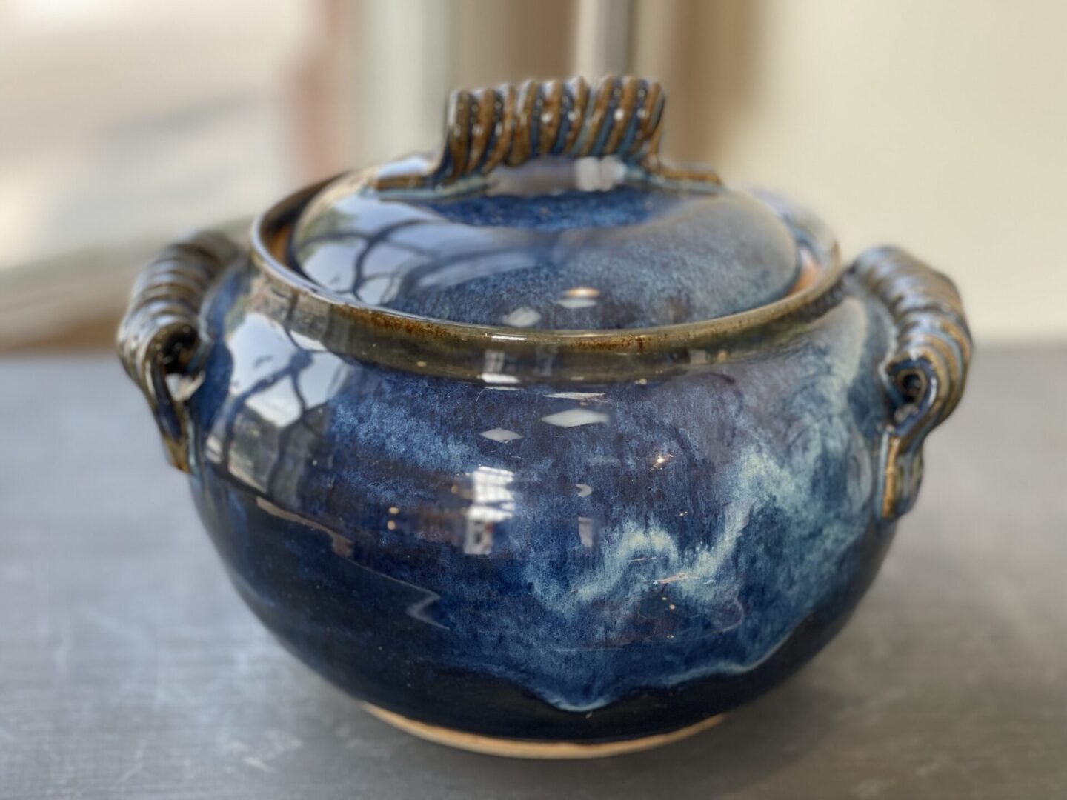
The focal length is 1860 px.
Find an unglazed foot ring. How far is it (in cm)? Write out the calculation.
Pixel: (533, 744)
Edge pixels: (363, 707), (715, 722)
Size in pixels = sqrt((715 - 363)^2 + (722 - 707)^2) = 352 px
Real size: about 10.9 cm
Distance = focal length * real size / size in pixels = 1860 * 10.9 / 352 = 57.6 cm
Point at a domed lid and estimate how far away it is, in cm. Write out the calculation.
Pixel: (548, 223)
Edge pixels: (301, 218), (792, 232)
Size in pixels = sqrt((792 - 301)^2 + (232 - 218)^2) = 491 px
Real size: about 14.4 cm
Distance = focal length * real size / size in pixels = 1860 * 14.4 / 491 = 54.5 cm
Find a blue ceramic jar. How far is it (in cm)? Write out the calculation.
Pixel: (547, 424)
Edge pixels: (144, 392), (919, 449)
Size in pixels = sqrt((919 - 144)^2 + (449 - 392)^2) = 777 px
Real size: about 21.7 cm
Distance = focal length * real size / size in pixels = 1860 * 21.7 / 777 = 51.9 cm
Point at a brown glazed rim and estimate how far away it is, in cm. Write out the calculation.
Pixel: (516, 344)
Edge pixels: (255, 302), (819, 302)
Size in pixels = 819 - 255 = 564 px
Real size: about 15.4 cm
Distance = focal length * real size / size in pixels = 1860 * 15.4 / 564 = 50.8 cm
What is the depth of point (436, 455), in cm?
50.0
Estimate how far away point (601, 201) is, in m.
0.559
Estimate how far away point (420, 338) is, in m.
0.506
